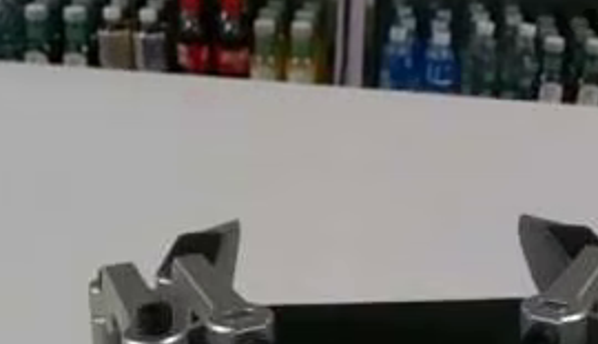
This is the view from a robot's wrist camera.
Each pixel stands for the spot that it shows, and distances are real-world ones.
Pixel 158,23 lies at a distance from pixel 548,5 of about 2.6 feet.
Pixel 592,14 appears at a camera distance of 4.8 feet.
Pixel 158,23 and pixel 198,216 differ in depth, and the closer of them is pixel 198,216.
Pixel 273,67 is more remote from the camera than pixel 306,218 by 3.4 feet.
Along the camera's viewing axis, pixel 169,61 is 4.7 feet out.
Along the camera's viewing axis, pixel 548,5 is 4.8 feet out.
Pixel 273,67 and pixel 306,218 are 3.4 feet apart.
